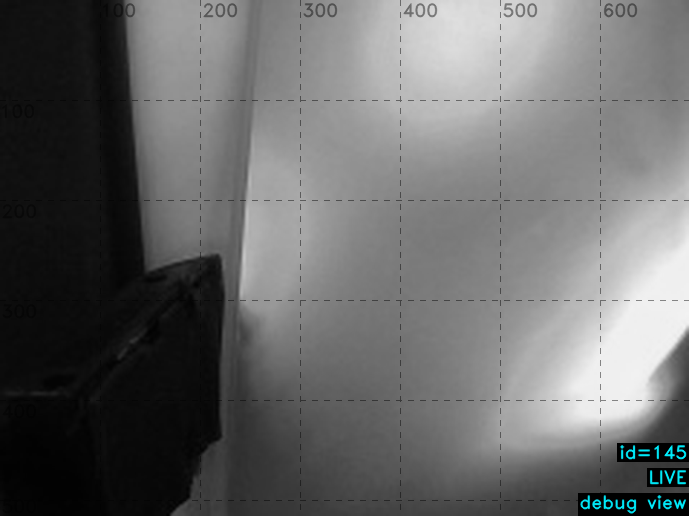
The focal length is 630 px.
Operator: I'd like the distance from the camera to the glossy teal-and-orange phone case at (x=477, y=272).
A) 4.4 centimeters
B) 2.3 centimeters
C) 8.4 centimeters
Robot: C
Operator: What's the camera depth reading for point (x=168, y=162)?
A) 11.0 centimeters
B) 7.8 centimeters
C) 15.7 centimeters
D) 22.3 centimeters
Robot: A
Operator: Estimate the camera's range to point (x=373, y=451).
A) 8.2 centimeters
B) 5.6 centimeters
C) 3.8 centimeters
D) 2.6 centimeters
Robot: A
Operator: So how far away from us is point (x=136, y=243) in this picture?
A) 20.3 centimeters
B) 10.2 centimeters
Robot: B
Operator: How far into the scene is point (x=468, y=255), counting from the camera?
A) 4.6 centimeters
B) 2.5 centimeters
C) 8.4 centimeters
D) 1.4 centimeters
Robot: C
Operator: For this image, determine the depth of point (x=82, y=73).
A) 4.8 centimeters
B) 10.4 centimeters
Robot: B
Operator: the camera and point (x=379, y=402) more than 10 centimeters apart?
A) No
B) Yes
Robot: A
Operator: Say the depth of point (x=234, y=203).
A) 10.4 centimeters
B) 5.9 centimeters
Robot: A
